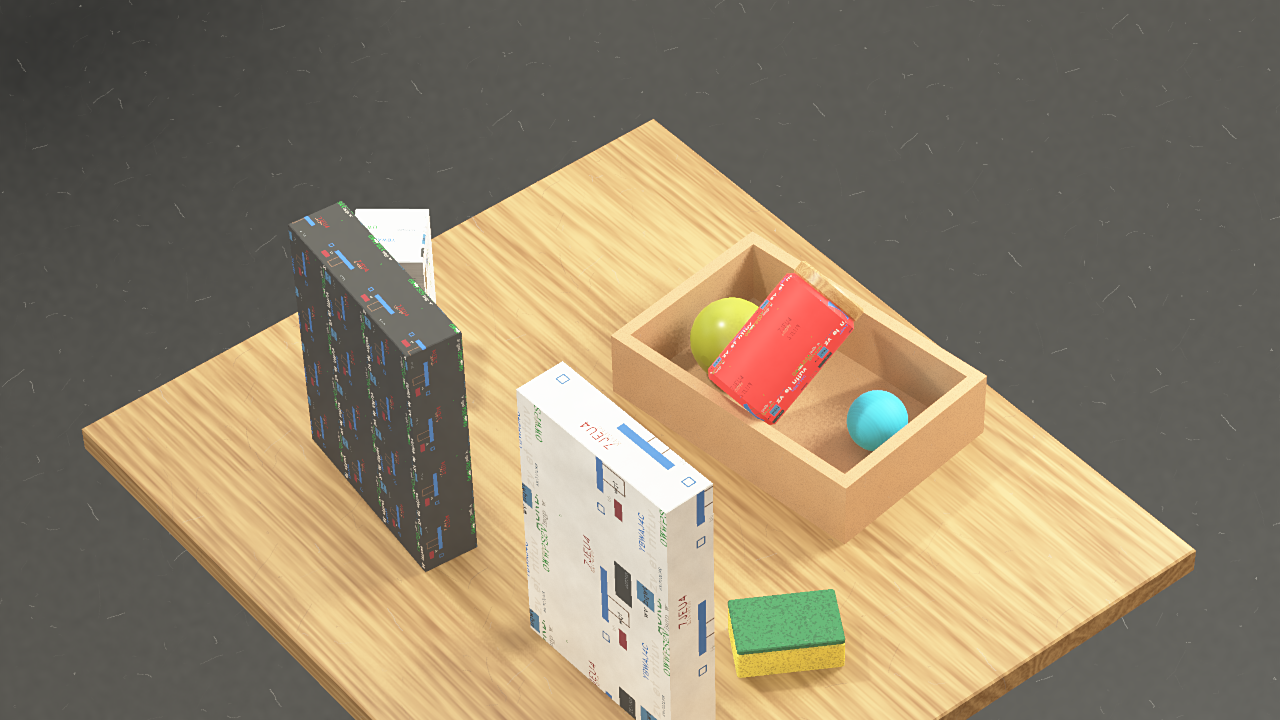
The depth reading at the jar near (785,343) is 363 cm.
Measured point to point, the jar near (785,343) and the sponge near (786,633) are 29 cm apart.
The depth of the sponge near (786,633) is 351 cm.
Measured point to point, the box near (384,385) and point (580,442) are 27 cm apart.
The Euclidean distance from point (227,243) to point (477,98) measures 41 cm.
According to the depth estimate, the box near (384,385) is 350 cm from the camera.
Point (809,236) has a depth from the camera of 492 cm.
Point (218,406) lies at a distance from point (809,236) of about 132 cm.
